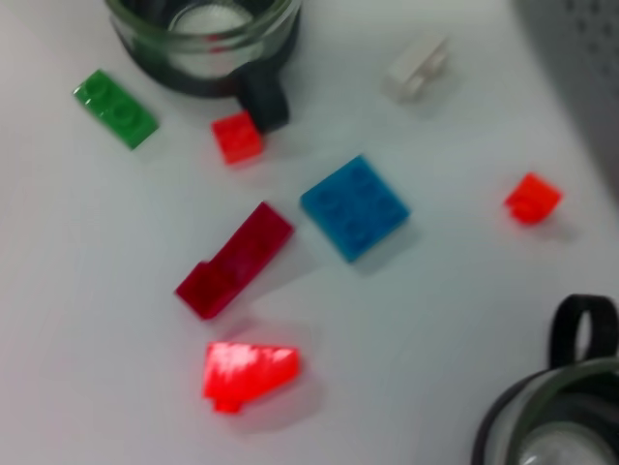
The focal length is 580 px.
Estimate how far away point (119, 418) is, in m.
0.21
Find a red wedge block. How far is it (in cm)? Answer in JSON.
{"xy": [250, 372], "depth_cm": 20.5}
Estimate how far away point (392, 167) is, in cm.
24.7
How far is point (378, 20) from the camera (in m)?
0.27
